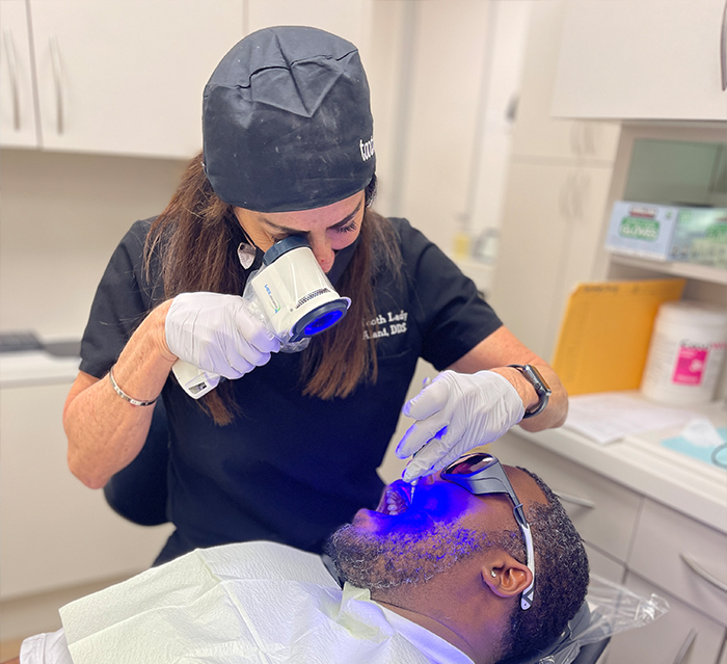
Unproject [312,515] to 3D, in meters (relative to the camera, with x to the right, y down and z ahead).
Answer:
(-0.10, 0.34, 1.15)

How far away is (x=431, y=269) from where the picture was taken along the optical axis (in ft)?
3.92

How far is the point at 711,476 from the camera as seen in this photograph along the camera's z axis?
4.40ft

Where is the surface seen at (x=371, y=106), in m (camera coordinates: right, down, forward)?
(0.01, -0.31, 0.85)

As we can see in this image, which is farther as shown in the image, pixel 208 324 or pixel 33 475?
pixel 33 475

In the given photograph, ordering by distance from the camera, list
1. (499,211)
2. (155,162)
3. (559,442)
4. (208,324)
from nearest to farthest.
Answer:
(208,324)
(559,442)
(155,162)
(499,211)

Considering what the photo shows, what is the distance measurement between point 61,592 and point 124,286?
0.84 metres

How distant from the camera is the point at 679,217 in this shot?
1.54 metres

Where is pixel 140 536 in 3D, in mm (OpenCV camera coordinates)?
(-759, 697, 2094)

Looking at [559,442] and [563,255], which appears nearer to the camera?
[559,442]

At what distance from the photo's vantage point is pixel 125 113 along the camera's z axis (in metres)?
1.47

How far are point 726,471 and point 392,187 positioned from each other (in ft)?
3.18

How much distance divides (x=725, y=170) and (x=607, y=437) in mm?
885

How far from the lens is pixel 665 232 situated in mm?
1557

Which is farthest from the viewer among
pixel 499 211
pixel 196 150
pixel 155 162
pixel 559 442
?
pixel 499 211

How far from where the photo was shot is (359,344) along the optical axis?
3.61 ft

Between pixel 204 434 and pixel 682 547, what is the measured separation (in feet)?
3.38

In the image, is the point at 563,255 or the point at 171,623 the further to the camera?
the point at 563,255

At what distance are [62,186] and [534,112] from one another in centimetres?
170

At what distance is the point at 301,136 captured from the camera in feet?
2.41

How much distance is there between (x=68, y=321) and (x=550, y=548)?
156cm

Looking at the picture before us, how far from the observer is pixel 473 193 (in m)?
3.36

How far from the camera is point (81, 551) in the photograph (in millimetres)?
1979
